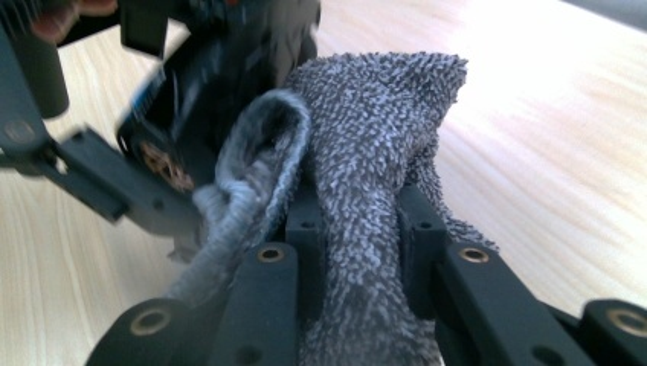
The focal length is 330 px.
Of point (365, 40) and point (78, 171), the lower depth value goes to point (78, 171).
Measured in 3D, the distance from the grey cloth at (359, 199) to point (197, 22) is 81 millimetres.
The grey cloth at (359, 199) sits 79 millimetres from the camera.
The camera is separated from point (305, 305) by 74 millimetres.
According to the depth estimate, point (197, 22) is 109 millimetres from the camera.
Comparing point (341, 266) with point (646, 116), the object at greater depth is point (646, 116).
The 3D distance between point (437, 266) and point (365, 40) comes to 324 millimetres.
